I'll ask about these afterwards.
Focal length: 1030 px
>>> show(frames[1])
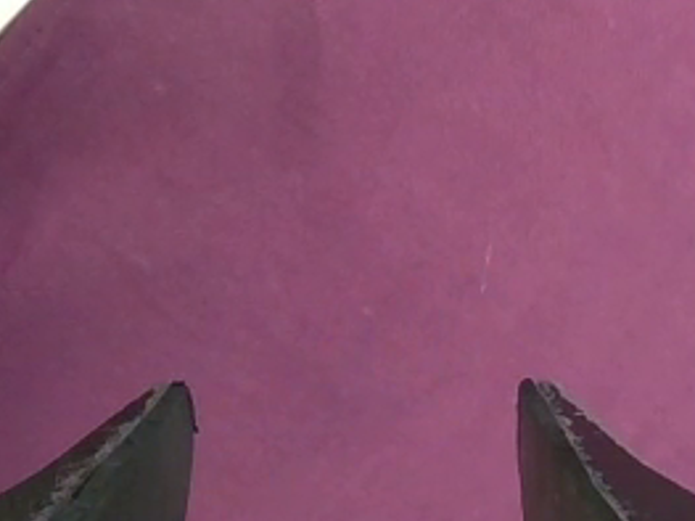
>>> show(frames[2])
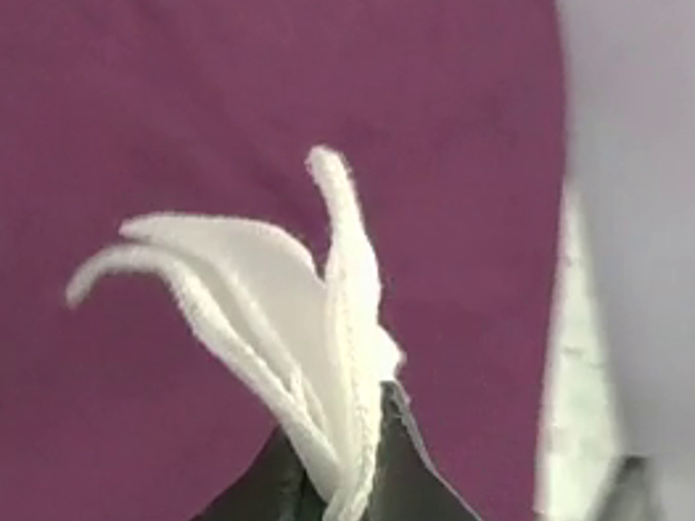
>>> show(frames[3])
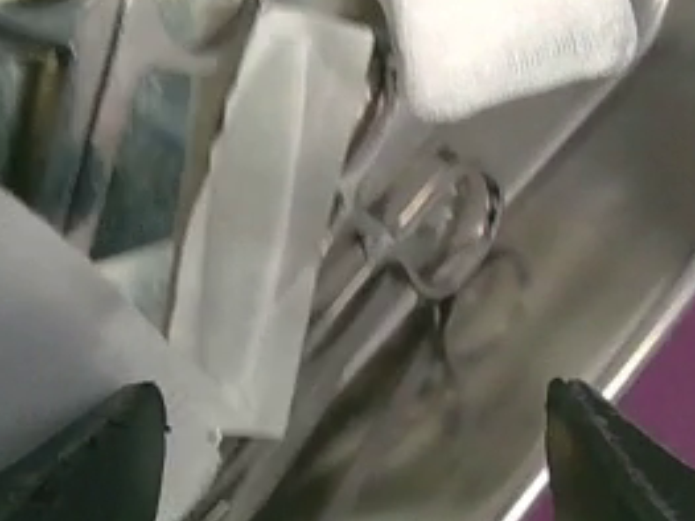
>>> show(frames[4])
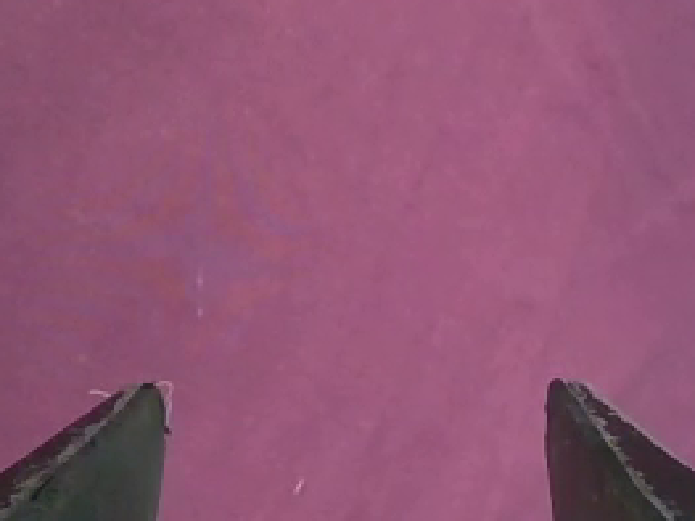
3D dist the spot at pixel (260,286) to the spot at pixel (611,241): 209 mm
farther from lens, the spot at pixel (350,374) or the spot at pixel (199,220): the spot at pixel (350,374)
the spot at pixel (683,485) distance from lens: 101 mm
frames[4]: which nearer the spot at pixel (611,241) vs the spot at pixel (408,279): the spot at pixel (408,279)
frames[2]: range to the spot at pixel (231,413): 391 mm
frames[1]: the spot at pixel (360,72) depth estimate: 224 mm
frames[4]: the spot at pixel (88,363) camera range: 238 mm
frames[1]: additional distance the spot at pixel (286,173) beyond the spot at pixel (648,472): 117 mm
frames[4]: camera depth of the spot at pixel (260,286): 276 mm
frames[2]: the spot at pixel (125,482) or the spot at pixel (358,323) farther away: the spot at pixel (125,482)
